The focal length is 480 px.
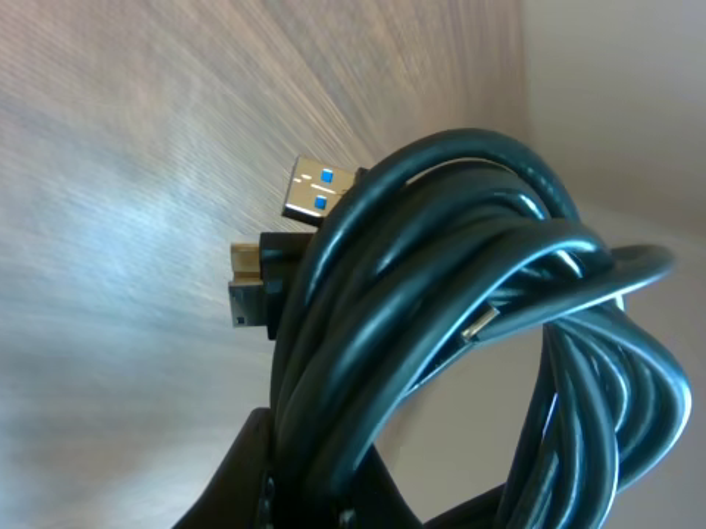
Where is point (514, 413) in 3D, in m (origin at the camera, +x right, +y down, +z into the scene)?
(0.271, 0.254, 0.836)

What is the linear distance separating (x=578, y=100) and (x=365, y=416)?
0.644 metres

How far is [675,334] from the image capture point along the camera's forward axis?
789 millimetres

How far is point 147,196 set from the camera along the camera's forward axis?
0.211 m

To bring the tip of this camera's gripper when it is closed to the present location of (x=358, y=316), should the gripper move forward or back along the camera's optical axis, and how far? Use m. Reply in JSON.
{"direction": "back", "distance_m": 0.017}

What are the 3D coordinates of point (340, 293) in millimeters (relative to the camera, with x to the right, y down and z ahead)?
(-2, 5, 85)

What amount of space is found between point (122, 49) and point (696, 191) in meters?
0.759

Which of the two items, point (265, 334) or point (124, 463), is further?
point (265, 334)

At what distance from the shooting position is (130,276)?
0.724 feet

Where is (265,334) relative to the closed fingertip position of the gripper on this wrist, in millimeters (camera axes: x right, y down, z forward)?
(-54, 17, 247)

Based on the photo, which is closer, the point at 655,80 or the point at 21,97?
the point at 21,97

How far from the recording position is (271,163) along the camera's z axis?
275mm

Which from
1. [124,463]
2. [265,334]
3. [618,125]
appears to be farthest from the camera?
[618,125]

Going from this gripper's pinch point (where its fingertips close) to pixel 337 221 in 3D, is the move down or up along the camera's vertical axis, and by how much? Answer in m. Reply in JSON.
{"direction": "up", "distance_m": 0.042}

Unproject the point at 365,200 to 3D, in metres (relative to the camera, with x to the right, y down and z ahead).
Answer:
(0.002, -0.012, 0.091)

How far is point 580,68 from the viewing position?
0.556 meters

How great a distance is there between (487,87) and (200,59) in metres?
0.383

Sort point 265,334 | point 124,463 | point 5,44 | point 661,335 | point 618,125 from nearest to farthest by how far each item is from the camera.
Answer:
point 5,44
point 124,463
point 265,334
point 618,125
point 661,335

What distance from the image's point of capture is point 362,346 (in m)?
0.076

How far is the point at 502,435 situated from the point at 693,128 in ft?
1.744

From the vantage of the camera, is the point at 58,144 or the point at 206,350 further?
the point at 206,350

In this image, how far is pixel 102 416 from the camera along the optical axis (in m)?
0.240

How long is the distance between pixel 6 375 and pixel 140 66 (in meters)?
0.140

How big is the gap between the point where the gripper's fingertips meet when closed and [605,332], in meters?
0.067

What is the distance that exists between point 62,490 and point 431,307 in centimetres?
25.6

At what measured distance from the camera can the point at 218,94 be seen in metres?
0.222

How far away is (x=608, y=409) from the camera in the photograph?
0.124 meters
